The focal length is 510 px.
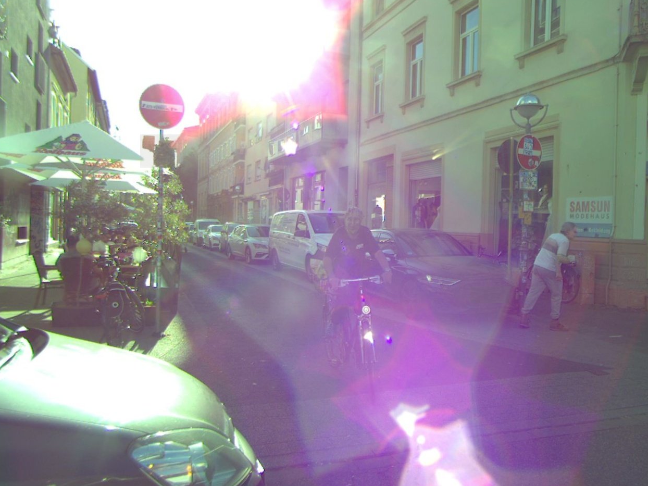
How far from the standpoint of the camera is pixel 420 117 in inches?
636

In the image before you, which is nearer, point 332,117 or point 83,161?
point 83,161

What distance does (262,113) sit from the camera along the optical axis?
35596 millimetres

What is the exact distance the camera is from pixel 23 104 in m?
17.3

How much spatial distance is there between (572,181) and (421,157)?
21.1 ft

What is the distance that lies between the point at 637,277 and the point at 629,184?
1706 millimetres

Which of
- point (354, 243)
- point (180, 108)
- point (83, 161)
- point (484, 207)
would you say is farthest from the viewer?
point (484, 207)

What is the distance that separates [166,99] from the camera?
6861 mm

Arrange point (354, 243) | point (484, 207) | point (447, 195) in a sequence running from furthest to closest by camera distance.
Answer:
1. point (447, 195)
2. point (484, 207)
3. point (354, 243)

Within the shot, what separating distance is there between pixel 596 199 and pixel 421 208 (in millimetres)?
10378

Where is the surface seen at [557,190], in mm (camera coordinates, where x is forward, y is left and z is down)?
(10999, -5086, -1108)

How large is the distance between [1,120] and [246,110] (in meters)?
27.2

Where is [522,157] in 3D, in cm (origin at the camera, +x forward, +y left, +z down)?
(871, -342, -142)

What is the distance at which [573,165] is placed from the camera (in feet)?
34.8

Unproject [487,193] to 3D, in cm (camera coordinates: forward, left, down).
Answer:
(1339, -433, -125)

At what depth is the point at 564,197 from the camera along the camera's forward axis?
1084 cm

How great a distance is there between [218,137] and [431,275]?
47637 mm

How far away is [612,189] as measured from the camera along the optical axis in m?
9.74

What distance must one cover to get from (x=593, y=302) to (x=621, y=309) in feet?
1.79

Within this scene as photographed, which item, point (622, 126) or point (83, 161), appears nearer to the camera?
point (622, 126)

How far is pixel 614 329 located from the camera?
7.67 metres

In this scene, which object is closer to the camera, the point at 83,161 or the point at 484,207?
the point at 83,161

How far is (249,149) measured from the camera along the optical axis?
39.7m
